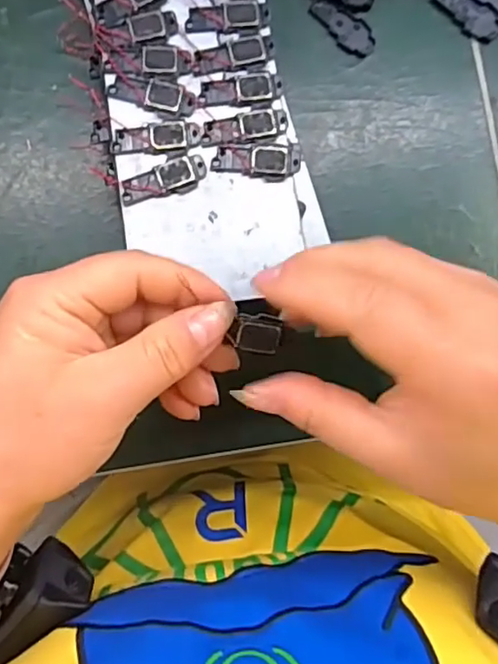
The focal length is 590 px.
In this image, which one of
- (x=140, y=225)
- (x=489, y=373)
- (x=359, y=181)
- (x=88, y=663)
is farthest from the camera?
(x=359, y=181)

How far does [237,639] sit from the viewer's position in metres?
0.237

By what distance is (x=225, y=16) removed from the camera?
0.260 m

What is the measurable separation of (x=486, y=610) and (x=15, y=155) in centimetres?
28.6

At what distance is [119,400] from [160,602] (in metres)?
0.104

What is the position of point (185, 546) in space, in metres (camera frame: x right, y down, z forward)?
(-0.035, 0.111, 0.322)

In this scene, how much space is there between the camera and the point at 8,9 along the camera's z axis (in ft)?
0.908

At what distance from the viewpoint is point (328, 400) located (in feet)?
0.703

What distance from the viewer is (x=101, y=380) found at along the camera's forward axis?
0.193m

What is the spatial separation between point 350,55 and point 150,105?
11.2 cm

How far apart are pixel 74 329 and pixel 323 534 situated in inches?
7.57

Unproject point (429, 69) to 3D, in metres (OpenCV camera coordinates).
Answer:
(0.092, -0.136, 0.301)

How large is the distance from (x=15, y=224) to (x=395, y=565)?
0.234 meters

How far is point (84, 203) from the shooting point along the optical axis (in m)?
0.281

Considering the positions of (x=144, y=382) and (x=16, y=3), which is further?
(x=16, y=3)

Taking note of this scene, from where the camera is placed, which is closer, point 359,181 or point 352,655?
point 352,655

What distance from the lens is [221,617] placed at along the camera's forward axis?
0.801ft

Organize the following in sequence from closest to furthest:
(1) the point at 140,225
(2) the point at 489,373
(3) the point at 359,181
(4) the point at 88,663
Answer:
(2) the point at 489,373 → (4) the point at 88,663 → (1) the point at 140,225 → (3) the point at 359,181

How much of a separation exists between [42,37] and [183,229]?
0.423 ft

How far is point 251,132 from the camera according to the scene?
0.259 m

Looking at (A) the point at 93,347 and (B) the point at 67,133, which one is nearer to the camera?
(A) the point at 93,347

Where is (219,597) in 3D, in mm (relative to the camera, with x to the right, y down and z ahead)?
(-13, 107, 254)

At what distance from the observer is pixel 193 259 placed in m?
0.259
